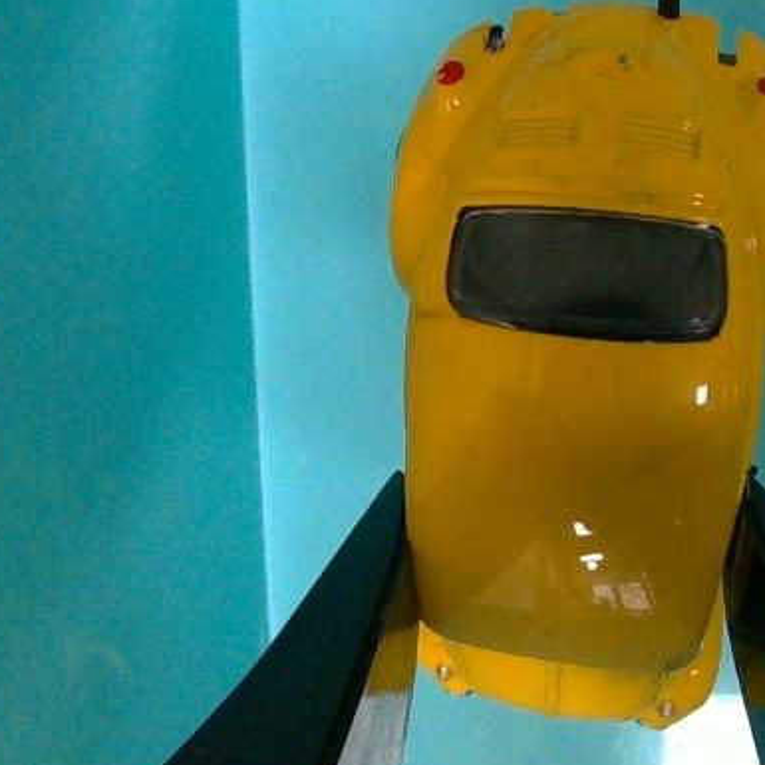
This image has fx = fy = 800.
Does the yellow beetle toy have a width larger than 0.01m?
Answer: Yes.
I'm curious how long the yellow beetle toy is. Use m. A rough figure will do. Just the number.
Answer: 0.08
